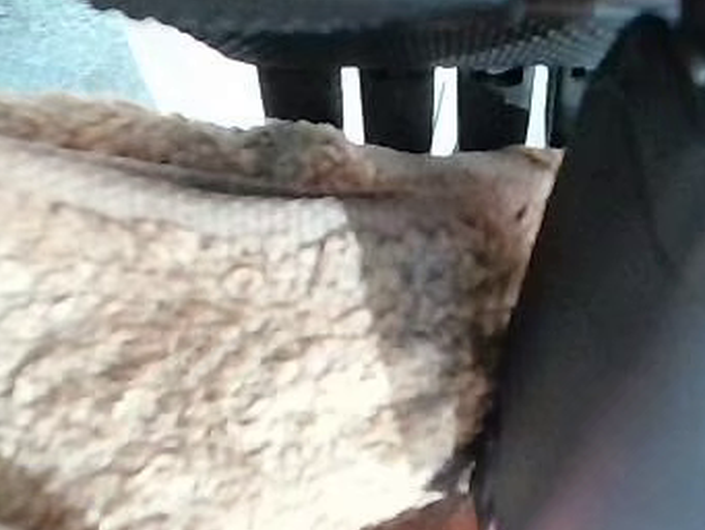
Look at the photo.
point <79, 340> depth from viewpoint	3 in
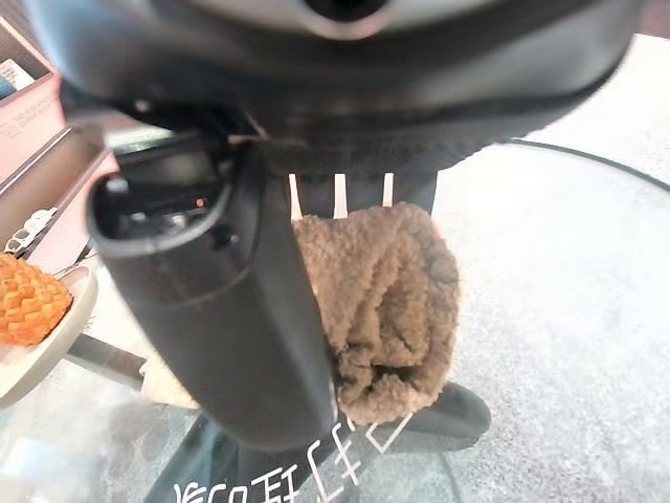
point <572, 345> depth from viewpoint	17 in
